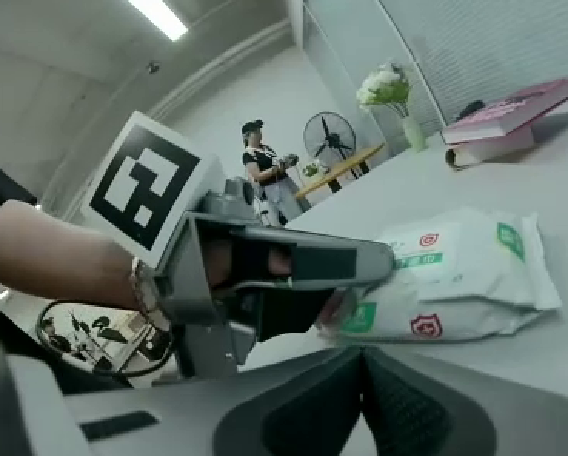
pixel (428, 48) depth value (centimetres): 82.3
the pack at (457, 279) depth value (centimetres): 10.1
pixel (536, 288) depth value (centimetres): 7.2
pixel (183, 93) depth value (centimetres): 313.9
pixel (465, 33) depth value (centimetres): 56.4
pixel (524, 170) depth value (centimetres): 19.4
